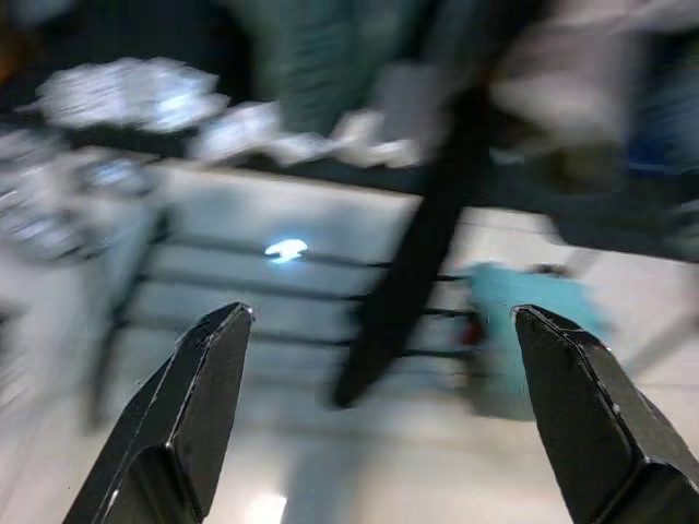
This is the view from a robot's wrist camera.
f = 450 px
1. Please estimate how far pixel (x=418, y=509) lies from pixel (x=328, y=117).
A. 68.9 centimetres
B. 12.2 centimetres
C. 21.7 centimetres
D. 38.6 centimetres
A. 68.9 centimetres
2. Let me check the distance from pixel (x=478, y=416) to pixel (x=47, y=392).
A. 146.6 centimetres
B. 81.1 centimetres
B. 81.1 centimetres
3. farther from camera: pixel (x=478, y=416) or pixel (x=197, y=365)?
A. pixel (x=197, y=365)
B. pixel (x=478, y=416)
B. pixel (x=478, y=416)
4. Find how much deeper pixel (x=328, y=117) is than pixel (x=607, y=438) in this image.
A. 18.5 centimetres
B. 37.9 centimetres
B. 37.9 centimetres
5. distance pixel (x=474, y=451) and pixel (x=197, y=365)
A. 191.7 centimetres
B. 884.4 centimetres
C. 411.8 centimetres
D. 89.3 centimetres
D. 89.3 centimetres
